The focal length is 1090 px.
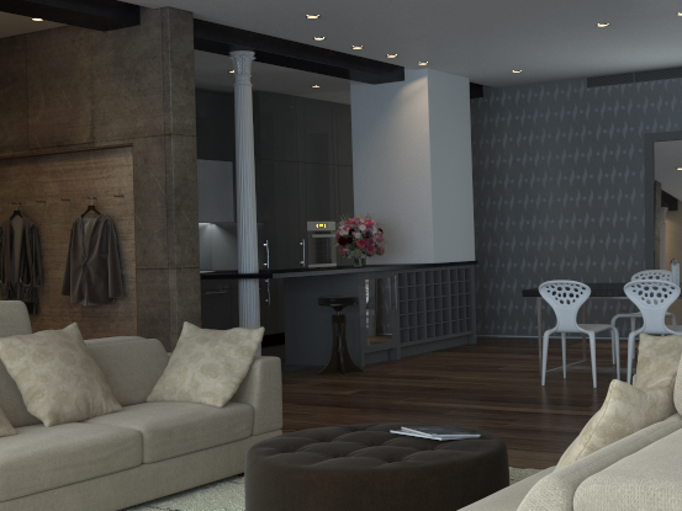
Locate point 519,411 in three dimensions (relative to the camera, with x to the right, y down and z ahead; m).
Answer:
(1.20, 1.05, 7.32)

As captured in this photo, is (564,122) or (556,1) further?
(564,122)

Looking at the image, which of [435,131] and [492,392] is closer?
[492,392]

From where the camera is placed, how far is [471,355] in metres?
11.1

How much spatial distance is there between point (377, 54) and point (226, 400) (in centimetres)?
585

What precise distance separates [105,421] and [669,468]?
347 centimetres

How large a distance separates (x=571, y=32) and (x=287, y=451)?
6333mm

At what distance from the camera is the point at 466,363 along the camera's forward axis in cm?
1030

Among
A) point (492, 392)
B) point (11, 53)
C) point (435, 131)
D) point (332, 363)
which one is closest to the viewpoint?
point (492, 392)

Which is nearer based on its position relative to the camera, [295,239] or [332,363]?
[332,363]

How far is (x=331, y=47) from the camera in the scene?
33.2 feet

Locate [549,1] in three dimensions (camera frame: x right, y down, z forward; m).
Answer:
(1.62, -1.97, 8.35)

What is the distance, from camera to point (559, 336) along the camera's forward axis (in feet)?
41.4

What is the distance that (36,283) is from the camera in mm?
9179

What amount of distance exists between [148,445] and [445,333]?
7.19 meters

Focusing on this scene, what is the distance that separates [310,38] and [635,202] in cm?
449

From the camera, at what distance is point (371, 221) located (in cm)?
1091

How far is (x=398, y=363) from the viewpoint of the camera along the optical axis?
10528mm

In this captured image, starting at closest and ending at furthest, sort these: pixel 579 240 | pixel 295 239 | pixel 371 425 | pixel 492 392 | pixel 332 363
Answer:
pixel 371 425
pixel 492 392
pixel 332 363
pixel 579 240
pixel 295 239

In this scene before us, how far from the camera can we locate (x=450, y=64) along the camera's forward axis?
11239 millimetres

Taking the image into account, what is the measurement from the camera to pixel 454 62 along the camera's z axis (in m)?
11.1

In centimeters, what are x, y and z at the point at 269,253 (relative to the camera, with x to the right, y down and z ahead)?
(-83, -3, 1283)

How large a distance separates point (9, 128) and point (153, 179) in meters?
1.72
